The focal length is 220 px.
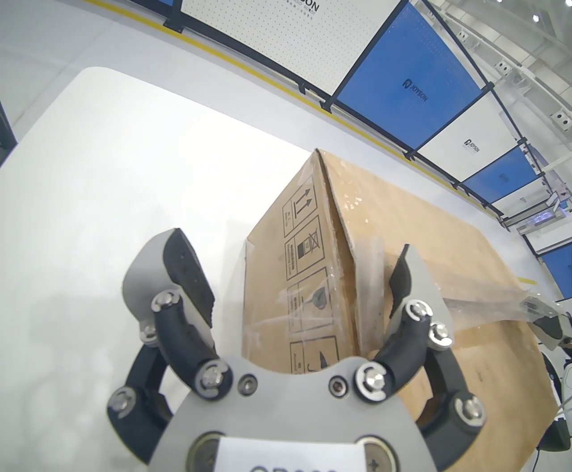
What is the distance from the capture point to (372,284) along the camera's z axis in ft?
0.38

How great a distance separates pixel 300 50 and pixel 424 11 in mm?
1078

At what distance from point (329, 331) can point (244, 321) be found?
147 mm

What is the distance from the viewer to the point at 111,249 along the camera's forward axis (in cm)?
20.3

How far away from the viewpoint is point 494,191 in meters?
3.70

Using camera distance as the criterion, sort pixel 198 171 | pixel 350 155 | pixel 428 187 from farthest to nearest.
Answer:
pixel 428 187
pixel 350 155
pixel 198 171

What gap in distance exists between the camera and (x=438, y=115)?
2412 mm

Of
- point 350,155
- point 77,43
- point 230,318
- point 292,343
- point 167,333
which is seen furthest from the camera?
point 350,155

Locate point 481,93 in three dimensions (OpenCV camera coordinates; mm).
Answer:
(2104, -1584, 2177)

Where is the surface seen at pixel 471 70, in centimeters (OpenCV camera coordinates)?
(182.5, -168.6, 198.1)

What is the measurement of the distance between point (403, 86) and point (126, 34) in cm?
238.9

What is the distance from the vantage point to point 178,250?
0.333 feet

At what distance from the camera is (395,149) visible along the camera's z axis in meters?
2.76

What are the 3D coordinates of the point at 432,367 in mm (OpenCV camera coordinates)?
(49, 47, 73)

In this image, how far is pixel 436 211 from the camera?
232 mm

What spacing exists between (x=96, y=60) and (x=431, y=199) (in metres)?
3.28

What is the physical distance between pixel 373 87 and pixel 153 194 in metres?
2.57

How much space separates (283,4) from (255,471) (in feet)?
7.67

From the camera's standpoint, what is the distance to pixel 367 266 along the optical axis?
0.393 feet

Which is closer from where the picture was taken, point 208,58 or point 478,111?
point 208,58

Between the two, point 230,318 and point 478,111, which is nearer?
point 230,318

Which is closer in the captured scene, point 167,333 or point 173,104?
point 167,333

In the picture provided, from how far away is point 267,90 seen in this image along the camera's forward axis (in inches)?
71.31
